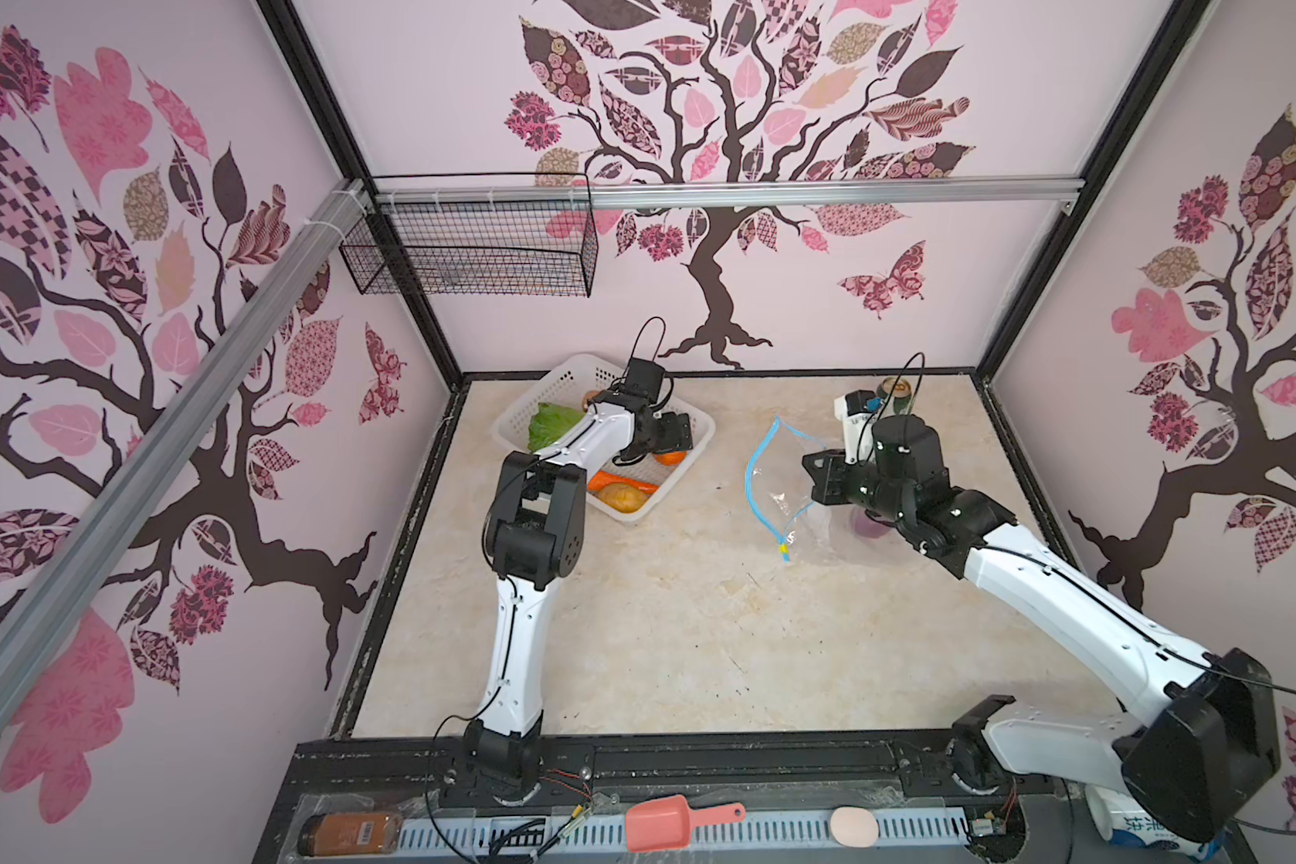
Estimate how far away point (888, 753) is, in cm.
77.3
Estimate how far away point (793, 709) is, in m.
0.81
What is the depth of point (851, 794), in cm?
74.4
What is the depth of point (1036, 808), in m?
0.73
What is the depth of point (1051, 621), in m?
0.49
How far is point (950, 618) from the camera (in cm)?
89.7
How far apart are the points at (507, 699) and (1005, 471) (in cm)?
94.8
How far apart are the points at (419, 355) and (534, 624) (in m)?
0.76
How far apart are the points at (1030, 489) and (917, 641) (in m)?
0.43
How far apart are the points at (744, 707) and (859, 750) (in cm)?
16.8
